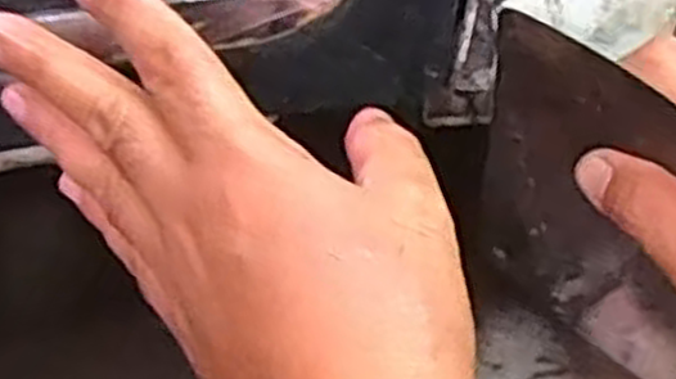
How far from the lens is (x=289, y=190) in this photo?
26.3cm

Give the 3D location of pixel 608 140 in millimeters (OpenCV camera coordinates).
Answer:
(87, -16, 328)

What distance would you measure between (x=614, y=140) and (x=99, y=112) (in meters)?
0.161

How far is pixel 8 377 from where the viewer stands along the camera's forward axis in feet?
2.514

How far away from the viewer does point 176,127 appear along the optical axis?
27.8 cm

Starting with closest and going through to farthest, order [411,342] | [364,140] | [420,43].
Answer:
1. [411,342]
2. [364,140]
3. [420,43]

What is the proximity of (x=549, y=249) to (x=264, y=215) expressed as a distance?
0.519 ft

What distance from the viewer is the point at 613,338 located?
38.7cm

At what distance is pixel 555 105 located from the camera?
1.115 feet

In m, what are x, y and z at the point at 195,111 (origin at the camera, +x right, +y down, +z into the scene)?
(-0.038, -0.021, 0.274)

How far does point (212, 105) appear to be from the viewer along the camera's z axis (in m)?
0.274

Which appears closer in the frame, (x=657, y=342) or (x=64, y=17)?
(x=64, y=17)

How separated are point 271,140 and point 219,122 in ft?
0.049

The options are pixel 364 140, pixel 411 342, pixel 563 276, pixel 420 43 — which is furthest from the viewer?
pixel 563 276

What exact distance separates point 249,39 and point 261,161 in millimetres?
69

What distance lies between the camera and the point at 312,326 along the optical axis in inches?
9.95

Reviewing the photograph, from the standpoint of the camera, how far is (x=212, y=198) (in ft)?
0.881

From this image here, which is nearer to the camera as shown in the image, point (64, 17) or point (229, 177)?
point (229, 177)

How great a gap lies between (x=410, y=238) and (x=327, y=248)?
2.3 centimetres

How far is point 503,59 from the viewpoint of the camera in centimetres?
34.7

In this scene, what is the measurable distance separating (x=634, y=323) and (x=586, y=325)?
0.078ft

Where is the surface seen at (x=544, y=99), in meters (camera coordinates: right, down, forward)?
(0.070, -0.030, 0.343)

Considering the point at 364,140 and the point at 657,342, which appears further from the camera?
the point at 657,342
